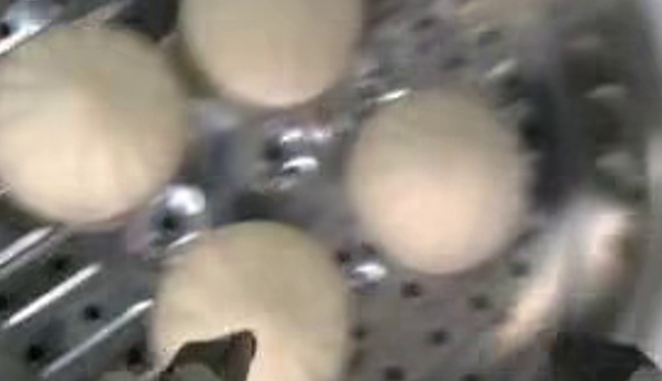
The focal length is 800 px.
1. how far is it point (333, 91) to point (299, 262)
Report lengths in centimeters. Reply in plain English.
The real-world distance between point (333, 91) and point (299, 262) is approximately 8.9 cm.
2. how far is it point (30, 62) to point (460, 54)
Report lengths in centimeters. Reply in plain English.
The real-world distance between point (30, 62) and point (460, 54) is approximately 18.4 cm.
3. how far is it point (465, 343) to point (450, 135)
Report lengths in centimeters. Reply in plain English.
The real-world distance between point (465, 343) and point (450, 135) is approximately 9.3 cm.
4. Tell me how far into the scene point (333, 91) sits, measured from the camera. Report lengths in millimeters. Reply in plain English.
Point (333, 91) has a depth from the camera of 350 mm.
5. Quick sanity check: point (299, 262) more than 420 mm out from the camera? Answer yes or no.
No.
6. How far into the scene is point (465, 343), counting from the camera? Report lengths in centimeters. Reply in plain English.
From where the picture was taken, point (465, 343) is about 34.2 cm away.
